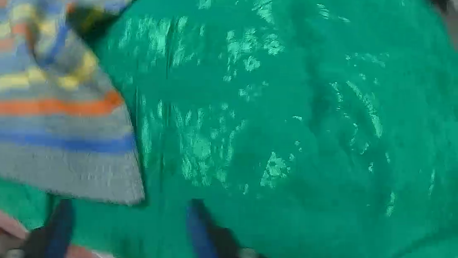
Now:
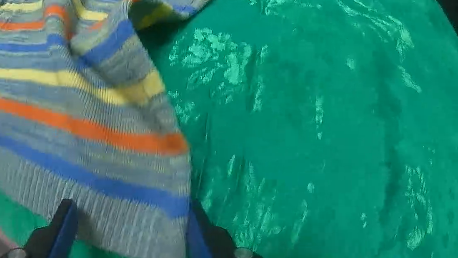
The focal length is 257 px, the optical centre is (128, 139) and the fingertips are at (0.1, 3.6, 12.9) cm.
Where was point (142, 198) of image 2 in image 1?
[98, 148]
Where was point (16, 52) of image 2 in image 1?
out of view
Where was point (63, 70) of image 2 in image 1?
[31, 71]
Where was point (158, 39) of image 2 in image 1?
[98, 34]
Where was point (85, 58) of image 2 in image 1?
[44, 59]
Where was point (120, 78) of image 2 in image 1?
[69, 65]
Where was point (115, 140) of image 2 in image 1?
[70, 108]
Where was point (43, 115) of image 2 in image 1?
[20, 105]
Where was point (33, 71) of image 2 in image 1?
[9, 78]
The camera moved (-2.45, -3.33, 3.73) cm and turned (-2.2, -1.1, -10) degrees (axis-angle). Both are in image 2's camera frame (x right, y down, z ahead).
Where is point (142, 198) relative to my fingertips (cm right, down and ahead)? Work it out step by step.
Same point in image 1: (98, 148)
Lens distortion: small
With the camera's turn undone = (98, 148) rotated by (2.2, 1.1, 10) degrees = (103, 133)
Disparity in y = 133 - 198 = -65 px
Pixels from centre = 133 - 139 = -6 px
Depth = (focal length * move down - pixels from centre * move ahead) / disparity = (257 * (-3.33) - (-6) * 3.73) / (-65) = (-855.81 - (-22.38)) / (-65) = -833.43 / (-65) = 12.8 cm
Right of the camera = (x - centre x) * depth / focal length = (142 - 128) * 12.8 / 257 = 0.7 cm
Down from the camera = (y - centre y) * depth / focal length = (198 - 139) * 12.8 / 257 = 2.9 cm
Offset = (right, down, depth) - fingertips = (0.7, 2.9, 12.8) - (0.1, 3.6, 12.9) = (0.6, -0.7, -0.1) cm
Would the fingertips close on that exact spot? yes
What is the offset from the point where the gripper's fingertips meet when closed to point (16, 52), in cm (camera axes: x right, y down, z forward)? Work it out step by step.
Same point in image 1: out of view, so can't triangulate
Depth ~ 18.8 cm
Right of the camera ~ -9.2 cm
Down from the camera ~ -7.1 cm
Offset = (right, down, depth) - fingertips = (-9.2, -7.1, 18.8) - (0.1, 3.6, 12.9) = (-9.3, -10.7, 5.9) cm
Would the fingertips close on that exact spot? no
